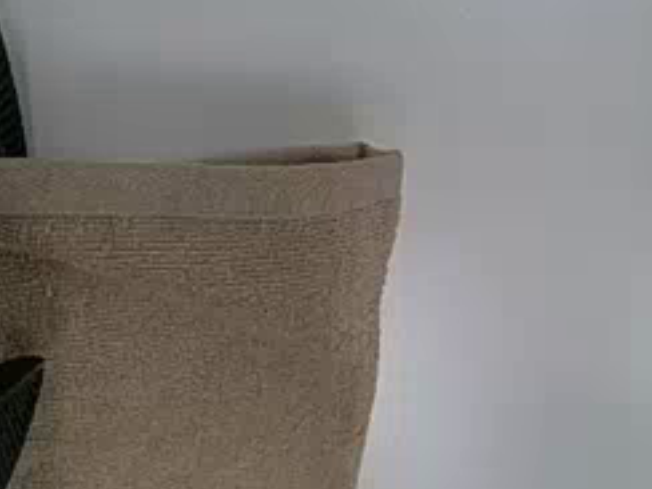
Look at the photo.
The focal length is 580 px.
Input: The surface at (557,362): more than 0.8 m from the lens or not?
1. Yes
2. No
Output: 2.
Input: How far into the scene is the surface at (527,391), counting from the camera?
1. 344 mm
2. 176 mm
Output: 1.
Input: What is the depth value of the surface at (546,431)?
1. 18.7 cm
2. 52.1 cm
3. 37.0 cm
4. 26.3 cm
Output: 3.
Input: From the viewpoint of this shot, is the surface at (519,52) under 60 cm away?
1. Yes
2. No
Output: 1.
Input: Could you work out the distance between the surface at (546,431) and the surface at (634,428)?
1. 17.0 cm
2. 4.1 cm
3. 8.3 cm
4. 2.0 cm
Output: 3.
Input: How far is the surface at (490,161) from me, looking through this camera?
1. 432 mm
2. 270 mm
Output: 2.
